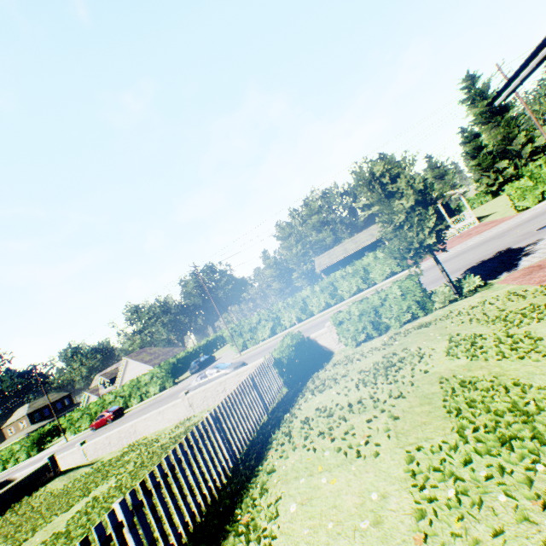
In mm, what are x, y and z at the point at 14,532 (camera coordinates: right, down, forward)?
(-9166, 9196, 9664)

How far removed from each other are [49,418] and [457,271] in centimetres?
8889

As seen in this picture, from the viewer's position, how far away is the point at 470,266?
16.0 metres

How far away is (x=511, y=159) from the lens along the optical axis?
65.6 meters

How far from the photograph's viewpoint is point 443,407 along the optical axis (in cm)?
404

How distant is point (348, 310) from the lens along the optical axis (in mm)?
13078

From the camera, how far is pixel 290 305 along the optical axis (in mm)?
30891

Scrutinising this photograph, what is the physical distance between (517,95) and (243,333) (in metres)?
33.6

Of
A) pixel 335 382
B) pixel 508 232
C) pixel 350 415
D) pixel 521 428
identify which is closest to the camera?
pixel 521 428

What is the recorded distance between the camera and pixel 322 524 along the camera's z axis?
129 inches

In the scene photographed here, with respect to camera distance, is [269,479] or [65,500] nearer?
[269,479]

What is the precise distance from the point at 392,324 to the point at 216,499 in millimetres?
9642

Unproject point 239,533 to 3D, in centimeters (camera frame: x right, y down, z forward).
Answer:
(-47, 360, 377)

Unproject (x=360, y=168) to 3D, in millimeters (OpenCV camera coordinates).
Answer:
(3704, -4426, 11562)

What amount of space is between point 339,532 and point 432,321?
8.40m

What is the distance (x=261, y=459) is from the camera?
5539mm

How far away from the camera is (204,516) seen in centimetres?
455

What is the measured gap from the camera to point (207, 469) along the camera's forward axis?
5.23 meters

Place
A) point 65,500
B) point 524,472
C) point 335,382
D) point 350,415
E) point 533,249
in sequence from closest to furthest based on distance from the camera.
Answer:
point 524,472 → point 350,415 → point 335,382 → point 65,500 → point 533,249

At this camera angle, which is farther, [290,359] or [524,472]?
[290,359]

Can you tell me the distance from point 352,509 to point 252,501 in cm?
190

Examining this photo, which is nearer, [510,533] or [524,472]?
[510,533]

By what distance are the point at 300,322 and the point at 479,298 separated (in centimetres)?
2270
